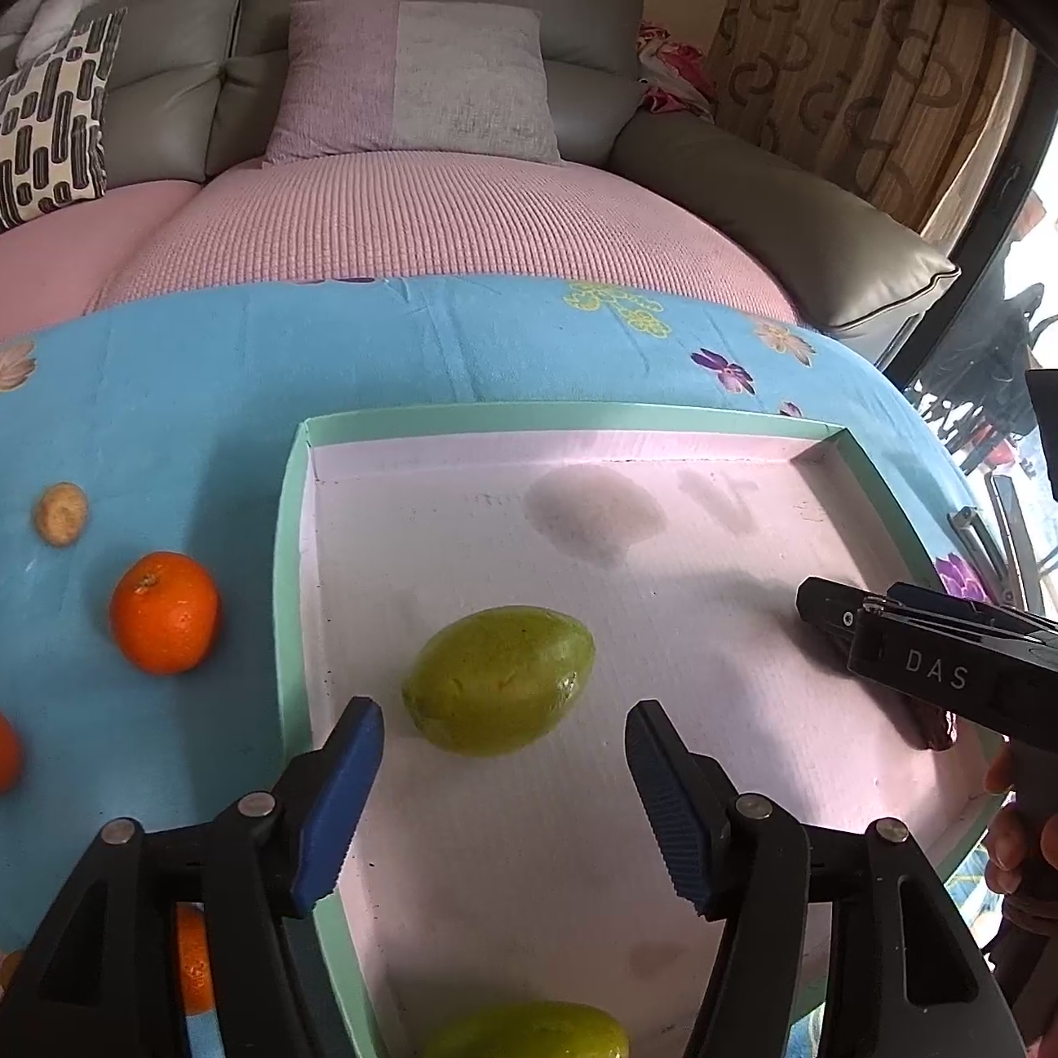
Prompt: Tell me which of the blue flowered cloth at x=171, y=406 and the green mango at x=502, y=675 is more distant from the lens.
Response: It's the blue flowered cloth.

